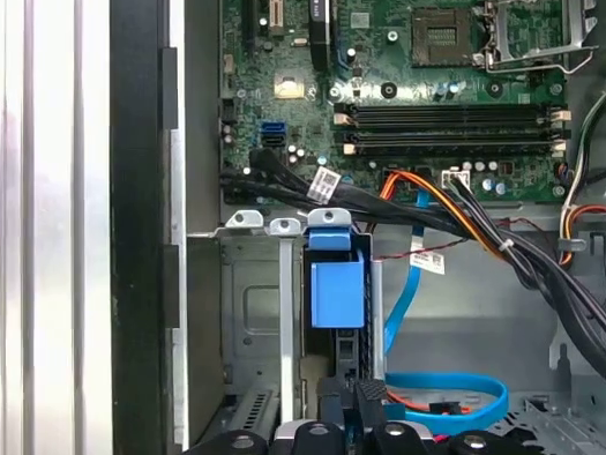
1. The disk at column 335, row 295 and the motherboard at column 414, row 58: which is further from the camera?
My answer is the motherboard.
